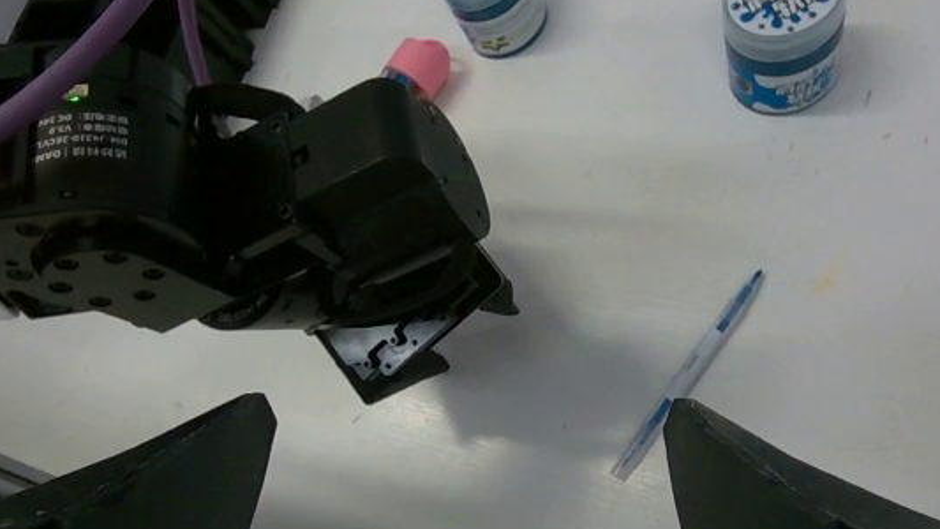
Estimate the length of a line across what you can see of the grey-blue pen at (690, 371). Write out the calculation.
Real size ≈ 14.5 cm
Opposite edges: (616, 477), (761, 271)
Size in the image = √((761 - 616)² + (477 - 271)²) = 252 px
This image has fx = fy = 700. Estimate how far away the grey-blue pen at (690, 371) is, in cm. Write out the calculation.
Depth = focal length × real size / size in the image = 700 × 14.5 / 252 = 40.3 cm
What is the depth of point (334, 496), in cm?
45.7
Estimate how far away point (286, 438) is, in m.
0.485
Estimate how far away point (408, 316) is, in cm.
35.2
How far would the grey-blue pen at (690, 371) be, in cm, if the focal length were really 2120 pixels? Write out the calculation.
Depth = focal length × real size / size in the image = 2120 × 14.5 / 252 = 122.0 cm
